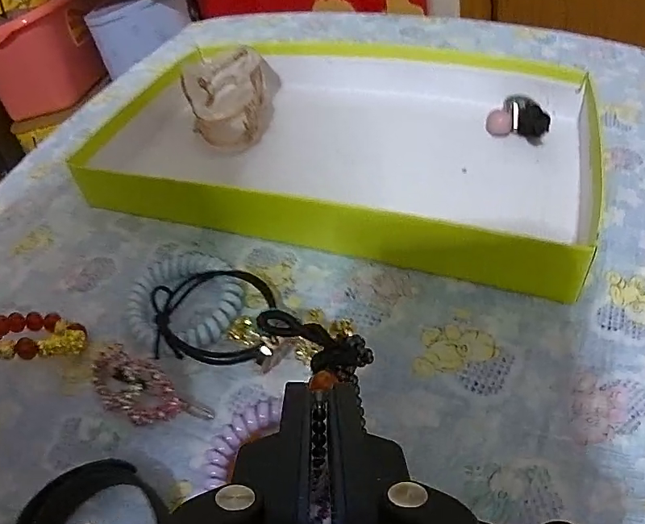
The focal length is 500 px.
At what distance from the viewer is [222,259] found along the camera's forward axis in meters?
0.233

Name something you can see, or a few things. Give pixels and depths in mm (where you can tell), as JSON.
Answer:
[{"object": "lime-green tray", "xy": [318, 218], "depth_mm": 208}, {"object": "pink jewelled clip", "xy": [140, 383], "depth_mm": 185}, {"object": "black hair elastic", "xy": [221, 334], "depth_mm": 201}, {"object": "lilac coil tie", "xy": [237, 443]}, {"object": "light blue coil hair tie", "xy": [141, 297]}, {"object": "black band", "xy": [76, 500]}]

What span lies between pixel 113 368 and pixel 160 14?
724mm

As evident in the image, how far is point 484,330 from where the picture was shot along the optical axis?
18.5 cm

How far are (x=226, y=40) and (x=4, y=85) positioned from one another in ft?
2.019

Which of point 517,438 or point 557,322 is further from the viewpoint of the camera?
point 557,322

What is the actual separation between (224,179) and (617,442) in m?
0.232

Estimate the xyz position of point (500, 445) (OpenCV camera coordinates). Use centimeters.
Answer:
(6.0, 6.2, 15.2)

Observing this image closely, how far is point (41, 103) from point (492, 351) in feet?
3.044

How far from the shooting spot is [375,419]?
0.549ft

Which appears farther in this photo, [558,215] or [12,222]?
[12,222]

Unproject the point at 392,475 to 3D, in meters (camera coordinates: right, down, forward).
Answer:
(0.013, 0.040, 0.086)

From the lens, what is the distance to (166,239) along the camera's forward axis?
0.249 meters

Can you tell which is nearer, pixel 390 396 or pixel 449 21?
pixel 390 396

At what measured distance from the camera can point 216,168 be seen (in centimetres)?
28.3

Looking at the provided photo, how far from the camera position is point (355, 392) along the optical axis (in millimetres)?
115

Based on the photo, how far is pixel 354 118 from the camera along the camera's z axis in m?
0.298

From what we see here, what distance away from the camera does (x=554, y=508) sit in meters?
0.134
